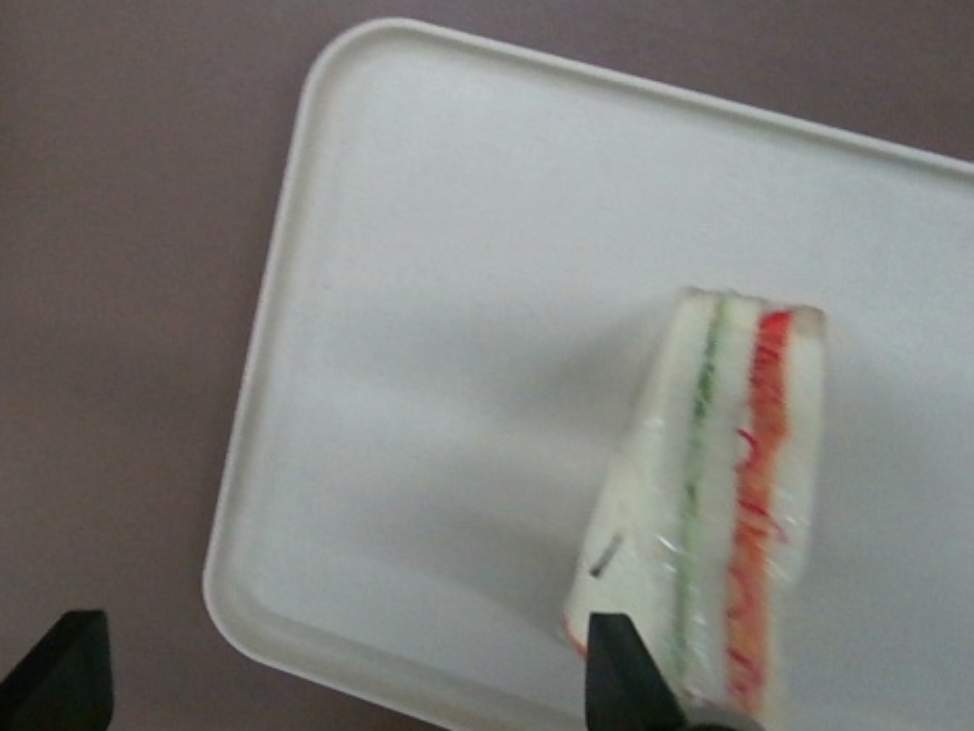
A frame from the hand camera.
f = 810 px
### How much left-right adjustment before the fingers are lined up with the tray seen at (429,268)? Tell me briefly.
Roughly 18 millimeters right for the tray seen at (429,268).

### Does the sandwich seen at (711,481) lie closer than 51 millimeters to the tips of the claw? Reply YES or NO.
NO.

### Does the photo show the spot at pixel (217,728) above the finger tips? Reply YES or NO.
NO.

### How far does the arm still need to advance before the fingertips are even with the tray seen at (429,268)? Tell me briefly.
About 157 millimeters, forward only.

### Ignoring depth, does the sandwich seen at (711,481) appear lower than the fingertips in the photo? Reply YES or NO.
NO.

